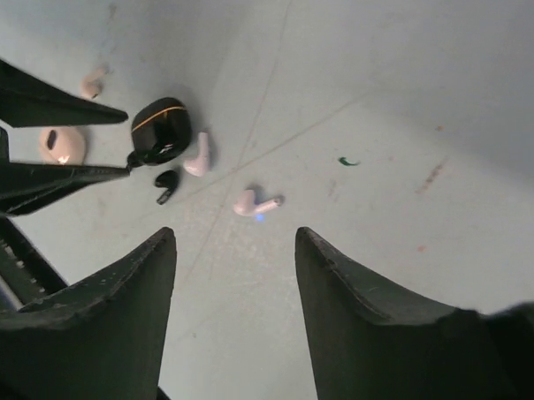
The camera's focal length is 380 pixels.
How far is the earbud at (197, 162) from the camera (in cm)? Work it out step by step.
True size ≈ 2.6 cm
Opposite edges: (191, 174), (208, 142)
Apparent size = √((208 - 191)² + (174 - 142)²) = 36 px
Depth = focal length · true size / apparent size = 380 · 2.6 / 36 = 27.4 cm
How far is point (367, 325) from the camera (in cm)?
6.3
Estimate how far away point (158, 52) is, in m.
0.298
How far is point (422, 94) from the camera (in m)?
0.201
